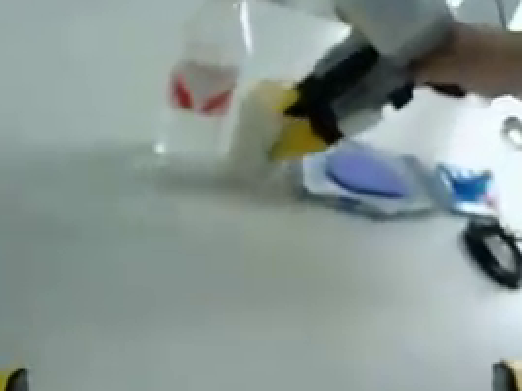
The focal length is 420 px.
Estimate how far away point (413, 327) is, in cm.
30.7
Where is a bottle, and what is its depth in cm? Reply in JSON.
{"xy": [216, 51], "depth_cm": 29.5}
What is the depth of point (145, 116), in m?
0.418
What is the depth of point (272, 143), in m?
0.357
